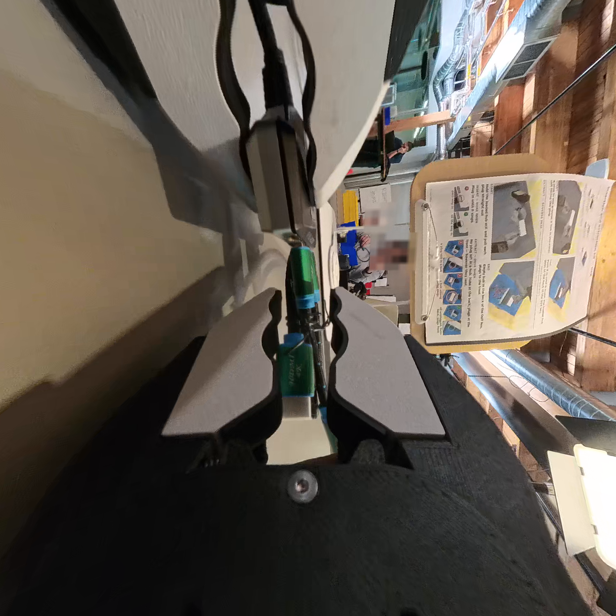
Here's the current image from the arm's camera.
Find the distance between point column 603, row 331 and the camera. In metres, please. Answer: 2.655 metres.
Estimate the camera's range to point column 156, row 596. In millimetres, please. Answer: 38 millimetres.
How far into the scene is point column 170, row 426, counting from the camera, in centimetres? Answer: 6.5 centimetres.
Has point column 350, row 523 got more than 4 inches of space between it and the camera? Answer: No.
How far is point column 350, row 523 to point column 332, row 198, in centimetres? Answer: 52.9 centimetres.
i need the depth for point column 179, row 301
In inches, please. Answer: 4.3 inches.
